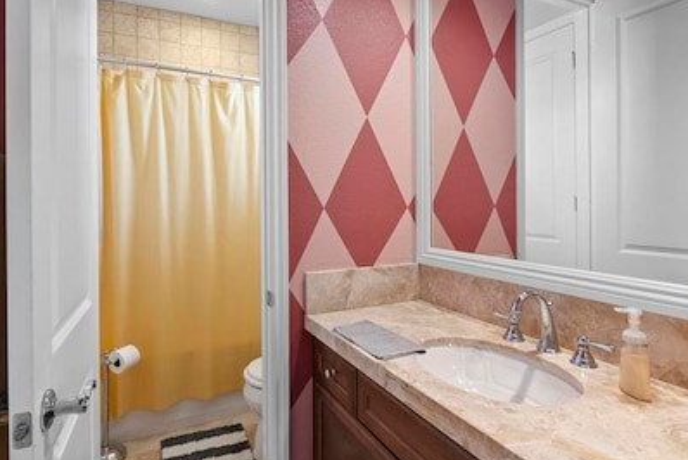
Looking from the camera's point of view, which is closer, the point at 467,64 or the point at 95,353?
the point at 95,353

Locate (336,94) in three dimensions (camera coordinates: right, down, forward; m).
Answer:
(-0.04, -0.52, 1.51)

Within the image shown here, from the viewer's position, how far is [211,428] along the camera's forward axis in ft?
7.52

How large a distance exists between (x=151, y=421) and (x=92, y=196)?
175 cm

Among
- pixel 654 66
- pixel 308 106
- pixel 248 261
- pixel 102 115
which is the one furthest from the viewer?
pixel 248 261

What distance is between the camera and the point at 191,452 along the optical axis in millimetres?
2050

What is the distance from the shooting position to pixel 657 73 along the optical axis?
0.99 meters

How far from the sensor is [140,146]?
2174mm

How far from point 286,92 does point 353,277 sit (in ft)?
2.40

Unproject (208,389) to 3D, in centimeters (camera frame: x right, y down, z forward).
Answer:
(-79, 91, 235)

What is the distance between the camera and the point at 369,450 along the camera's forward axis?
1184 millimetres

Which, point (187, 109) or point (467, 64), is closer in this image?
point (467, 64)

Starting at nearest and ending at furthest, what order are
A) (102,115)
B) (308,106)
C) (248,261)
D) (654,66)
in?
(654,66), (308,106), (102,115), (248,261)

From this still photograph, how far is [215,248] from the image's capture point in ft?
7.88

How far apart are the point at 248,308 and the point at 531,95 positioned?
6.25 feet

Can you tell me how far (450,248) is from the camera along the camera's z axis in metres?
1.64

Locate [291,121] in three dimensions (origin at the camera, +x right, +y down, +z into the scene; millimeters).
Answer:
(-197, -395, 1432)

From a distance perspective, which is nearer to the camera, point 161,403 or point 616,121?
point 616,121

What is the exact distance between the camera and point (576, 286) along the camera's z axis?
1159 mm

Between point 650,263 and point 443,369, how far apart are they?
0.59m

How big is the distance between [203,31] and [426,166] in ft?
5.74

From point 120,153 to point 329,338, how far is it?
1.61 meters

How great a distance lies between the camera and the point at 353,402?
4.13ft
